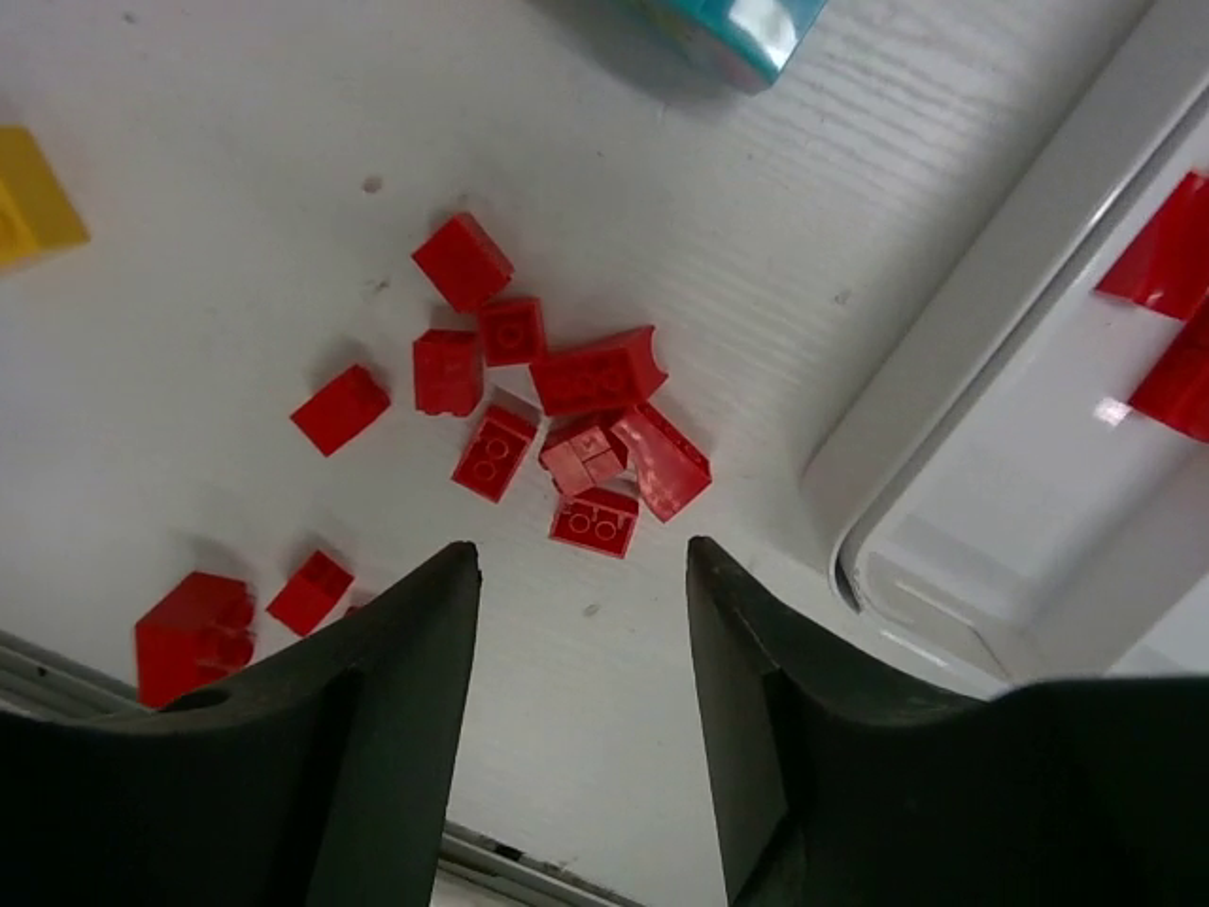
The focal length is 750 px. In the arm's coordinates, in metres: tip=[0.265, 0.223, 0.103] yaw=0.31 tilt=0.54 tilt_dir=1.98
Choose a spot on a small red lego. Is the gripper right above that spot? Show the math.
Small red lego: at (467, 269)
Spot straight below the gripper: (603, 454)
Error right in the image ≈ -0.033 m
Error up in the image ≈ 0.051 m
Image right, in the arm's axes = (cos(yaw), sin(yaw)) = (cos(0.31), sin(0.31)) = (0.952, 0.305)
Image up, in the arm's axes = (-sin(yaw), cos(yaw)) = (-0.305, 0.952)
Move = error right · image right + error up · image up = -0.033 · (0.952, 0.305) + 0.051 · (-0.305, 0.952) = (-0.047, 0.038) m
Goal = tip + move = (0.265, 0.223) + (-0.047, 0.038) = (0.218, 0.261) m
Distance to move = √((-0.047)² + 0.038²) = 0.060 m
Lined up (within 0.02 m)? 0.060 ≥ 0.02, so no
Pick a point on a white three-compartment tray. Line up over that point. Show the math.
White three-compartment tray: at (1009, 514)
Spot straight below the gripper: (603, 454)
Error right in the image ≈ 0.116 m
Error up in the image ≈ -0.020 m
Image right, in the arm's axes = (cos(yaw), sin(yaw)) = (cos(0.31), sin(0.31)) = (0.952, 0.305)
Image up, in the arm's axes = (-sin(yaw), cos(yaw)) = (-0.305, 0.952)
Move = error right · image right + error up · image up = 0.116 · (0.952, 0.305) + (-0.020) · (-0.305, 0.952) = (0.117, 0.016) m
Goal = tip + move = (0.265, 0.223) + (0.117, 0.016) = (0.382, 0.239) m
Distance to move = √(0.117² + 0.016²) = 0.118 m
Lined up to begin with (within 0.02 m)? 0.118 ≥ 0.02, so no
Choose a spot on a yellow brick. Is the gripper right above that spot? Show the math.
Yellow brick: at (40, 222)
Spot straight below the gripper: (603, 454)
Error right in the image ≈ -0.147 m
Error up in the image ≈ 0.064 m
Image right, in the arm's axes = (cos(yaw), sin(yaw)) = (cos(0.31), sin(0.31)) = (0.952, 0.305)
Image up, in the arm's axes = (-sin(yaw), cos(yaw)) = (-0.305, 0.952)
Move = error right · image right + error up · image up = -0.147 · (0.952, 0.305) + 0.064 · (-0.305, 0.952) = (-0.159, 0.016) m
Goal = tip + move = (0.265, 0.223) + (-0.159, 0.016) = (0.106, 0.239) m
Distance to move = √((-0.159)² + 0.016²) = 0.160 m
Lined up (within 0.02 m)? 0.160 ≥ 0.02, so no
